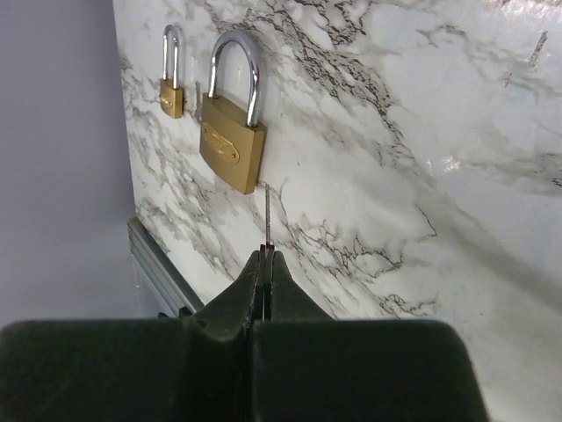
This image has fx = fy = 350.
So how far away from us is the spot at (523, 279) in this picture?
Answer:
13 centimetres
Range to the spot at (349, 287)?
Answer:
21 centimetres
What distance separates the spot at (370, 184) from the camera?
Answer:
18 centimetres
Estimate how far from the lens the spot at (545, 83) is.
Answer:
11 centimetres
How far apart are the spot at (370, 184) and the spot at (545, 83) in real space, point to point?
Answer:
8 centimetres
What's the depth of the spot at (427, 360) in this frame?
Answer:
3 centimetres
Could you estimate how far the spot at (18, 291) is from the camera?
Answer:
51 centimetres
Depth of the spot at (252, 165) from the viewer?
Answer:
24 centimetres
